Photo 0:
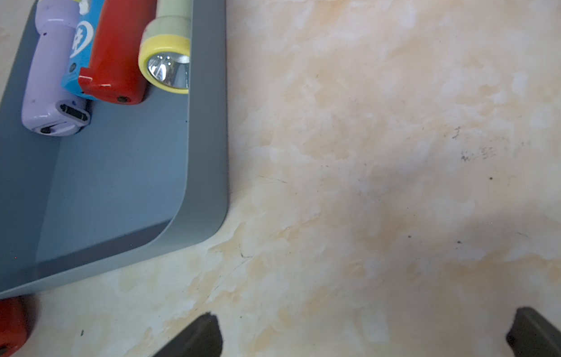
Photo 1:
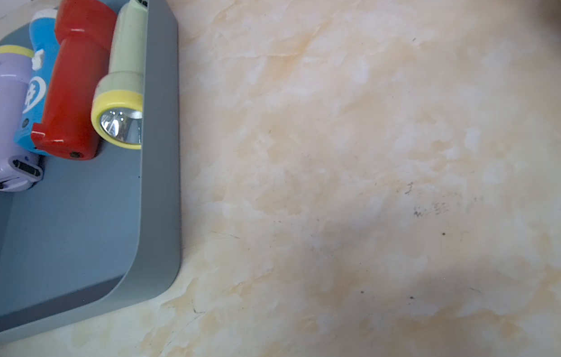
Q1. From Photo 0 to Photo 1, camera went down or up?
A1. Up.

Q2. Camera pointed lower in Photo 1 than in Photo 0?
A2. No.

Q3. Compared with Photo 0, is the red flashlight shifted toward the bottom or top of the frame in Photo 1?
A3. Bottom.

